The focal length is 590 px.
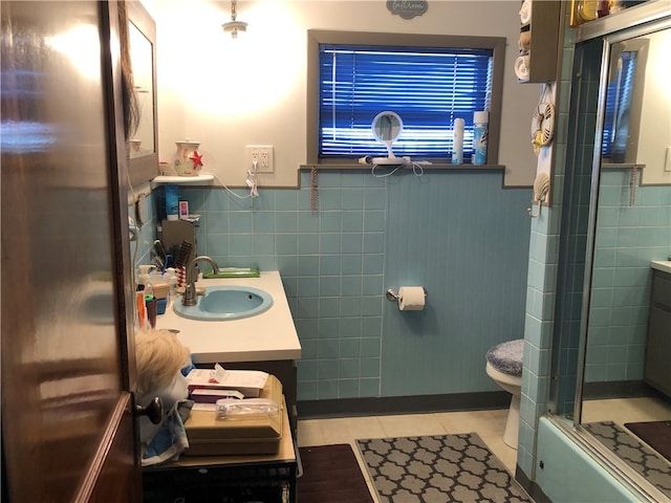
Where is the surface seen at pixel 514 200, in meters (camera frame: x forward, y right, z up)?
(3.05, 0.92, 0.26)

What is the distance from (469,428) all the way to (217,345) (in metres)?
1.65

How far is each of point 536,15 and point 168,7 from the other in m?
1.61

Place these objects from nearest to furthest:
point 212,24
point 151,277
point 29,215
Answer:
point 29,215
point 151,277
point 212,24

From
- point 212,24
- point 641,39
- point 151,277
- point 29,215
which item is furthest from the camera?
point 212,24

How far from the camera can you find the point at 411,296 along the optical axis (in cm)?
299

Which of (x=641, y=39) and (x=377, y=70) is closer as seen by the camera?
(x=641, y=39)

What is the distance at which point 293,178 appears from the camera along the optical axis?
9.51ft

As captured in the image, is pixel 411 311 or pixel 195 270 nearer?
pixel 195 270

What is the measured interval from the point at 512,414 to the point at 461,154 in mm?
1304

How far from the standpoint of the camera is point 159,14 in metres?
2.66

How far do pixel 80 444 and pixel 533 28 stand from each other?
1.92 metres

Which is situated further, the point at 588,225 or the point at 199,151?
the point at 199,151

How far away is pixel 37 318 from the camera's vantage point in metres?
0.58

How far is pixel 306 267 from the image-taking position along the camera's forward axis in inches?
117

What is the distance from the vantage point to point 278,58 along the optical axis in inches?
110

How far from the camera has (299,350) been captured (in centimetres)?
189

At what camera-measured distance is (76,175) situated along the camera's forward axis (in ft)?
2.37

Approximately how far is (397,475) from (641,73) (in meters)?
1.84

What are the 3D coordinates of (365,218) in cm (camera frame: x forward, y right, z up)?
(297, 15, 17)

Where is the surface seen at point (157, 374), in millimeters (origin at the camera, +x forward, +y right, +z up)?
(1414, -426, -295)

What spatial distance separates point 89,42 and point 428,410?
9.18 feet

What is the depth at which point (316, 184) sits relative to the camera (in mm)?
2904
